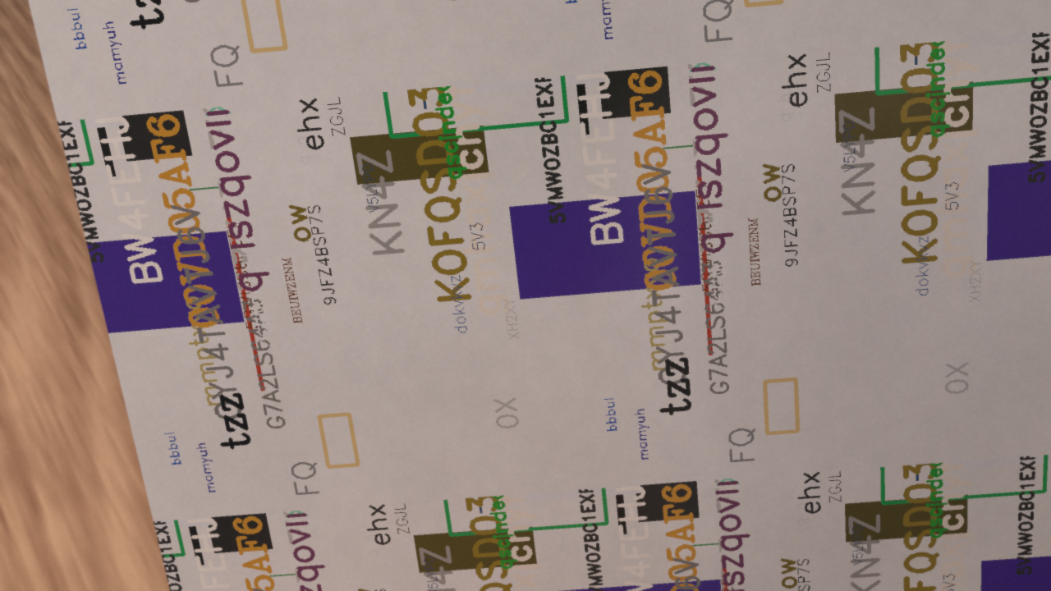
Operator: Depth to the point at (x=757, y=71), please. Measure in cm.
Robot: About 32.1 cm.
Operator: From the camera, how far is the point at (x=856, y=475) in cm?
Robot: About 36.1 cm.
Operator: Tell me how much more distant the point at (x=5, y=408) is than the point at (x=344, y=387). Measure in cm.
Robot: About 34.2 cm.
